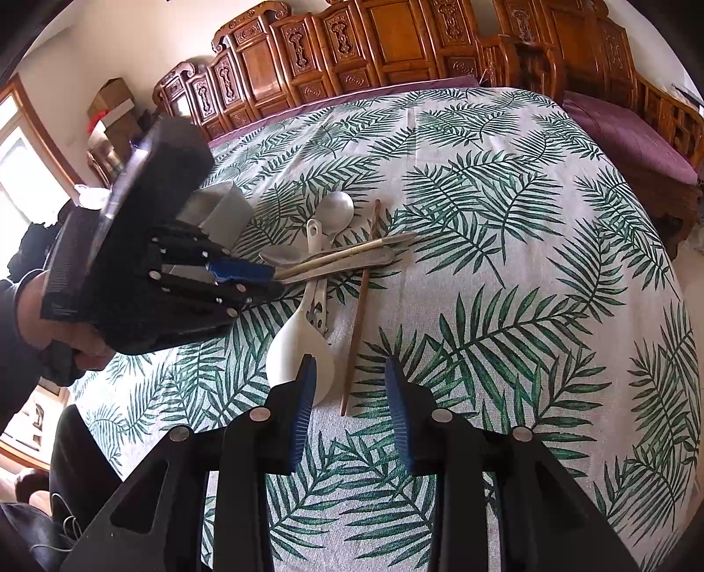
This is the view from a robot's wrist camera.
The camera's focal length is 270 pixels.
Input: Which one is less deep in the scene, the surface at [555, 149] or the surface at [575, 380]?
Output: the surface at [575, 380]
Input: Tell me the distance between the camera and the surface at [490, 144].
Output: 279 millimeters
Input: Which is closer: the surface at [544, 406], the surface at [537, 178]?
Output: the surface at [544, 406]
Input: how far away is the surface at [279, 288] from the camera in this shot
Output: 212 millimeters
